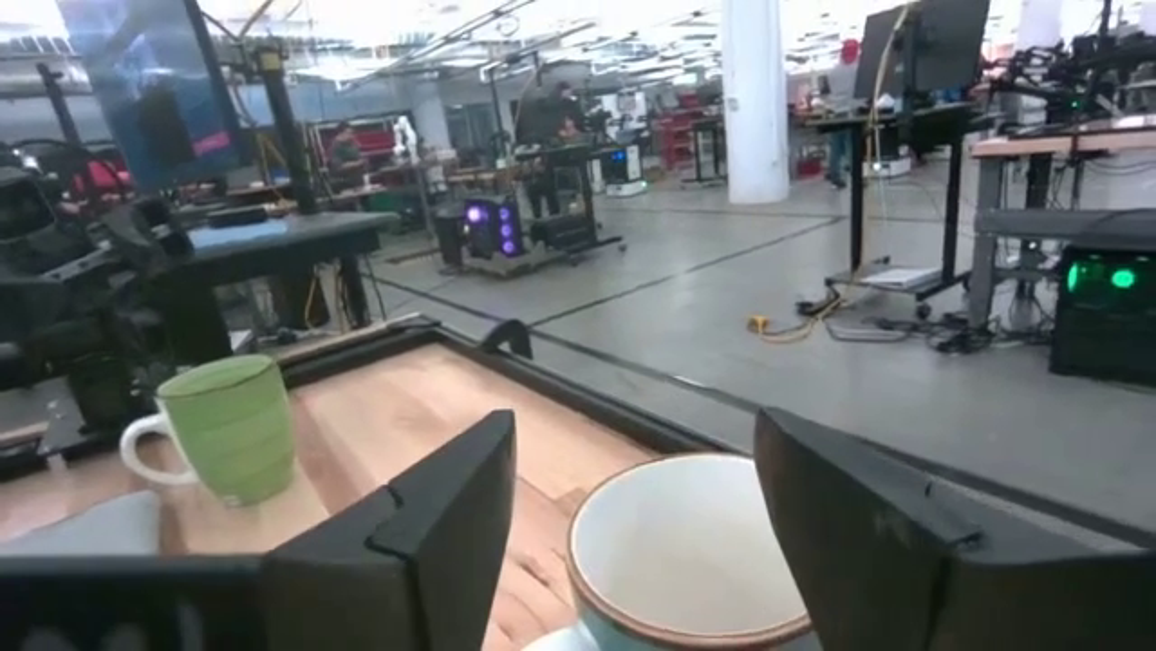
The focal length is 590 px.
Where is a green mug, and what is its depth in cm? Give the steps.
Pixel: (223, 415)
Edge pixels: (192, 369), (217, 494)
Size in the image = sqrt((217 - 192)^2 + (494 - 369)^2) = 127 px
Real size: about 10.3 cm
Distance from the camera = focal length * real size / size in the image = 590 * 10.3 / 127 = 47.9 cm
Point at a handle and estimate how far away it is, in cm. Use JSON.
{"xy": [154, 424], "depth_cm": 44.5}
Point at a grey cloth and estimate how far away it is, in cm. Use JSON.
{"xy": [114, 530], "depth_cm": 42.9}
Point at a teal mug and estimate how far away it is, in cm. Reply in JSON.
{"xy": [676, 563], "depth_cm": 18.4}
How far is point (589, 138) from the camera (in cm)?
506.8
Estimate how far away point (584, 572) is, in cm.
18.7
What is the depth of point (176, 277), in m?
0.937
